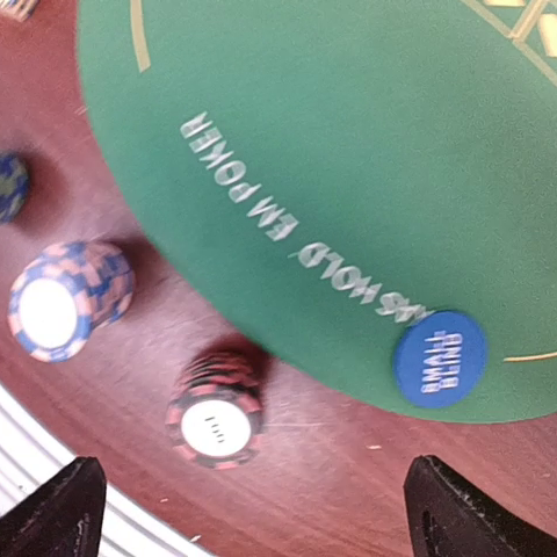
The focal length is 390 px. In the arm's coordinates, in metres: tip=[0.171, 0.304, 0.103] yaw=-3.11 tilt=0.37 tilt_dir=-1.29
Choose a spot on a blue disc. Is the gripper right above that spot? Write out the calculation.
Blue disc: pixel (441, 354)
Going straight down, the gripper lands at: (273, 378)
Gap right in the image ≈ 0.081 m
Gap up in the image ≈ 0.010 m
Image right, in the arm's axes = (cos(yaw), sin(yaw)) = (cos(-3.11), sin(-3.11)) = (-1.000, -0.032)
Image up, in the arm's axes = (-sin(yaw), cos(yaw)) = (0.032, -1.000)
Move = gap right · image right + gap up · image up = 0.081 · (-1.000, -0.032) + 0.010 · (0.032, -1.000) = (-0.081, -0.013) m
Goal = tip + move = (0.171, 0.304) + (-0.081, -0.013) = (0.090, 0.291) m
Distance to move = √((-0.081)² + (-0.013)²) = 0.082 m
Lined up (within 0.02 m)? 0.082 ≥ 0.02, so no
